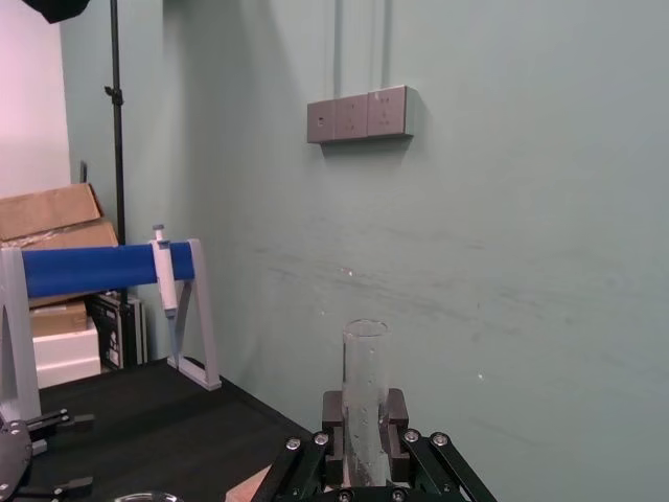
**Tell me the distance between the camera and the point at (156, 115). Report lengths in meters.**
about 1.54 m

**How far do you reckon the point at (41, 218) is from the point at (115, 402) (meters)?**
about 1.27 m

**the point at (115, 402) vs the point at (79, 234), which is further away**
the point at (79, 234)

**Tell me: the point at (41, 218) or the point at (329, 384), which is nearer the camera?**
the point at (329, 384)

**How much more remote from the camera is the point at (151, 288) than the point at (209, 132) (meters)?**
about 0.42 m

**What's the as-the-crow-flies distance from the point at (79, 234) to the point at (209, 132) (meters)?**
about 0.80 m

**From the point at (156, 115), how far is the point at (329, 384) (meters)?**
about 1.20 m

